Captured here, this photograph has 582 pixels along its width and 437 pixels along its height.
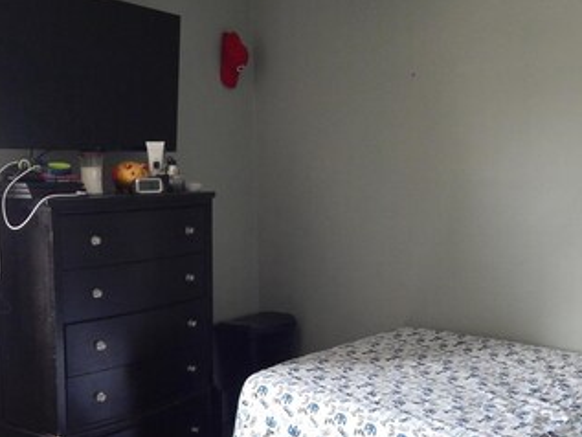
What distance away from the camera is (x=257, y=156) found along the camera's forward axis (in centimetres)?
455

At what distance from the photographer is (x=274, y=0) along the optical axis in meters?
4.44

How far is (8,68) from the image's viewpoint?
2933 mm

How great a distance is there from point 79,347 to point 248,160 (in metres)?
1.85

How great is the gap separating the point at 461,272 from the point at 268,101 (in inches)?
55.7

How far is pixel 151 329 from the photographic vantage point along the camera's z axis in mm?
3272

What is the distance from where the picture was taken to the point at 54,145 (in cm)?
310

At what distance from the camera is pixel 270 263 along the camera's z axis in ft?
14.9

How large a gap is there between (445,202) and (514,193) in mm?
337

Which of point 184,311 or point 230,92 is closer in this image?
point 184,311

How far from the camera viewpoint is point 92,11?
3.22 m

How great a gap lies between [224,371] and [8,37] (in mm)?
2034

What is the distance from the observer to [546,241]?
367 cm

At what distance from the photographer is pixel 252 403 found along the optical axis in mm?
3013

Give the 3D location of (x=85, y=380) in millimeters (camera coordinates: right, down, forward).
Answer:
(-780, 615, 3000)

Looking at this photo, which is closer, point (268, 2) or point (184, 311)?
point (184, 311)

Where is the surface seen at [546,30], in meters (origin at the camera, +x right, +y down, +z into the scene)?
(1.08, -0.80, 3.65)

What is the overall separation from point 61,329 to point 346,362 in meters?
1.16

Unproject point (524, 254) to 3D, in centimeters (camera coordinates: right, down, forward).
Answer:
(104, 17, 374)

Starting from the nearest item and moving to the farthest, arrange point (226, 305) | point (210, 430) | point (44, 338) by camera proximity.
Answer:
point (44, 338), point (210, 430), point (226, 305)

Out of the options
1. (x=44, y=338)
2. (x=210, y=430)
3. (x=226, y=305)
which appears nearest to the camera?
(x=44, y=338)

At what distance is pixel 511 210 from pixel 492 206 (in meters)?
0.09

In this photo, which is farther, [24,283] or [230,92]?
[230,92]
